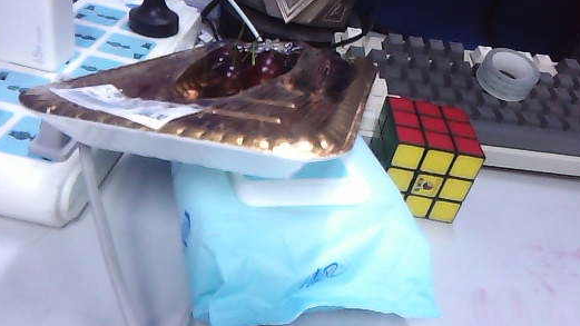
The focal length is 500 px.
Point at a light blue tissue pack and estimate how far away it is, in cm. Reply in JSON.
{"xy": [263, 265], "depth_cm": 21.9}
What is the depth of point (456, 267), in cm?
30.9
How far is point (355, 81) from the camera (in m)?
0.30
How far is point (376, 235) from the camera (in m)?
0.25
